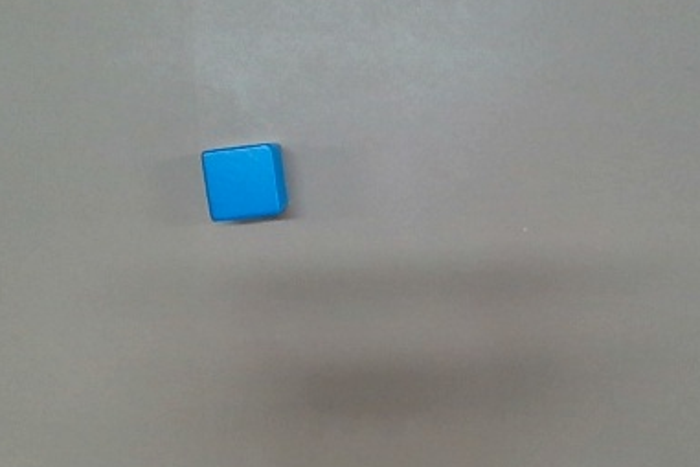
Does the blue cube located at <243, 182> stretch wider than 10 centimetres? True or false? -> False.
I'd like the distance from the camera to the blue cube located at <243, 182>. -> 499 millimetres.
